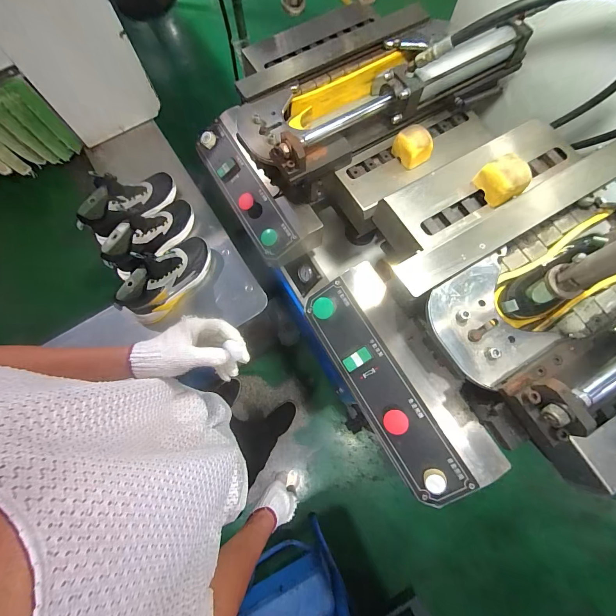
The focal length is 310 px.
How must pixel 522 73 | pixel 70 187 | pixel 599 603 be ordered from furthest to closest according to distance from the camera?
pixel 599 603 → pixel 70 187 → pixel 522 73

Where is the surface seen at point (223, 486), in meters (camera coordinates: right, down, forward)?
(-0.112, 0.235, 0.409)

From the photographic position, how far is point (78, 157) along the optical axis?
912 mm

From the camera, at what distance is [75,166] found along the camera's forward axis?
0.918 meters

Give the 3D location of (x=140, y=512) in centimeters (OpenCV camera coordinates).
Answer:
(-14.0, 17.1, 25.9)

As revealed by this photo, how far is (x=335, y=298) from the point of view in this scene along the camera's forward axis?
0.586m

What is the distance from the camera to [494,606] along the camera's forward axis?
3.620 feet

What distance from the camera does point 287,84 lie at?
0.674 m

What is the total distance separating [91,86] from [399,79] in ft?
2.676

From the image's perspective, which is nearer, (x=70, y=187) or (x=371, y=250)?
(x=371, y=250)

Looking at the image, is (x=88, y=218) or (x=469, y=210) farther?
(x=88, y=218)

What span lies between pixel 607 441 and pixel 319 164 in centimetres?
62.7

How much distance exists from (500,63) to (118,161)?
1023 millimetres

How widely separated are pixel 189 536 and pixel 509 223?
0.591 m

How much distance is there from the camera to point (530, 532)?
1.190 metres

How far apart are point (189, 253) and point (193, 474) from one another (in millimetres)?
597

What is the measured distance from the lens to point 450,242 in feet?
1.588

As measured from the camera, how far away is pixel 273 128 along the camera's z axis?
2.144 feet

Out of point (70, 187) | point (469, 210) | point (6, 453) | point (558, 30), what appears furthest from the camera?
point (70, 187)

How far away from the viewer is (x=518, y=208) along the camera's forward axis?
1.621 ft

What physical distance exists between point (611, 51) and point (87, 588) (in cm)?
103.3

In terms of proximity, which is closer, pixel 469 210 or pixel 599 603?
pixel 469 210

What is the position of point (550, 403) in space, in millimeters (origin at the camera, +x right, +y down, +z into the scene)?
(288, 113, 369)
